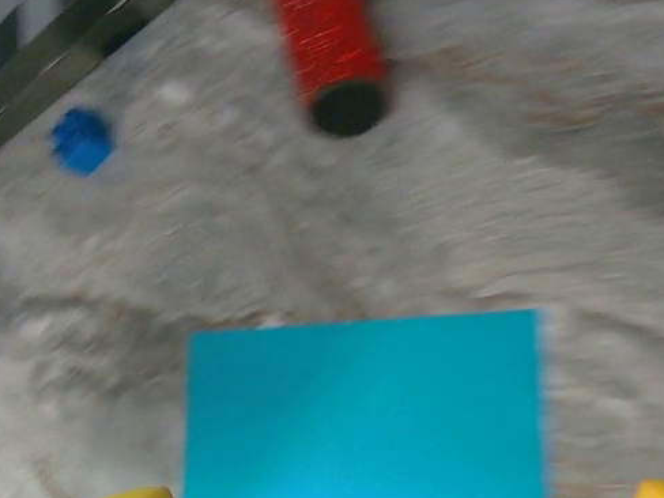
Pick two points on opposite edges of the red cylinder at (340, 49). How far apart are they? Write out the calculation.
True size ≈ 3.8 cm
Edge pixels: (292, 64), (374, 39)
Size in pixels = √((374 - 292)² + (64 - 39)²) = 86 px
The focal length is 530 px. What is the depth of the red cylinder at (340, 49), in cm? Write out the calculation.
Distance = focal length × true size / size in pixels = 530 × 3.8 / 86 = 23.4 cm
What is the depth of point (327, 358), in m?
0.25
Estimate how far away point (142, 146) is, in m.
0.34
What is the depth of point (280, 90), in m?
0.28
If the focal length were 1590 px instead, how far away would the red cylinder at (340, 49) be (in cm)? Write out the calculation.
Distance = focal length × true size / size in pixels = 1590 × 3.8 / 86 = 70.3 cm
